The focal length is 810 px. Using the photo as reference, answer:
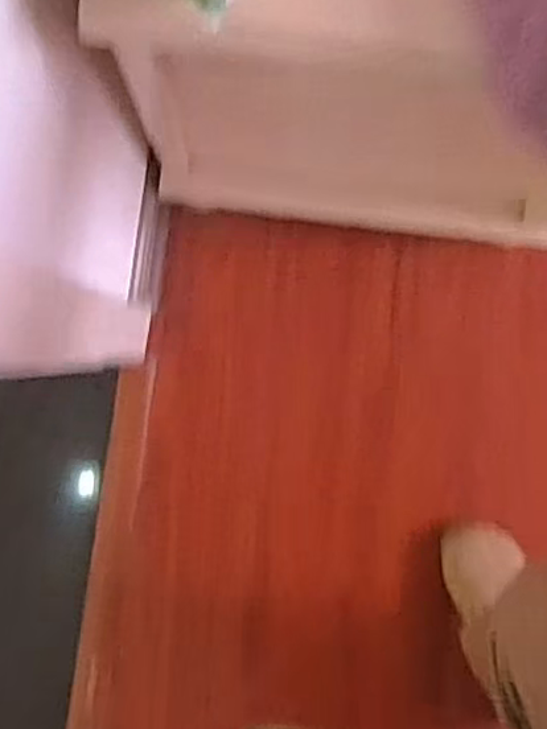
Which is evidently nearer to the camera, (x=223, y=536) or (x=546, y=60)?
(x=546, y=60)

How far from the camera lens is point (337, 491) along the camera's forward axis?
92.6cm

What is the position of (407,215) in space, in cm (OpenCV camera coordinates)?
(13.5, -15.1, 80.8)

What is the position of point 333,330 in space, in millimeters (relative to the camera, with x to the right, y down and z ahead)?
(67, -39, 907)

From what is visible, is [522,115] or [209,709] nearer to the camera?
[522,115]

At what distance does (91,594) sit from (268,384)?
1.009 ft

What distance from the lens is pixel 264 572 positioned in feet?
3.055

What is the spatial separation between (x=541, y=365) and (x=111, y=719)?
24.27 inches

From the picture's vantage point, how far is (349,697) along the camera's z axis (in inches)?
36.60

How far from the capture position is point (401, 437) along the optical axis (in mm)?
924

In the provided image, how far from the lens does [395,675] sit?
36.68 inches

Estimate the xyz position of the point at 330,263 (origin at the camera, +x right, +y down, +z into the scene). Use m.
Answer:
(0.063, -0.114, 0.893)

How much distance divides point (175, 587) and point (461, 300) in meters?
0.453

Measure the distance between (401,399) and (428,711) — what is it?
1.116 feet

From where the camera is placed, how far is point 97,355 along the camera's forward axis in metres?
0.885

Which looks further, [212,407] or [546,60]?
[212,407]

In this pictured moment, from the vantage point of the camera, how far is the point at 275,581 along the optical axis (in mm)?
931

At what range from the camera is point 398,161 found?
0.767m

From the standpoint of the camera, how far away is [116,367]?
89.6cm

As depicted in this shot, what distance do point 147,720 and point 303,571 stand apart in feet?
0.778

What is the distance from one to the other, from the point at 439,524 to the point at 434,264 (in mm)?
292
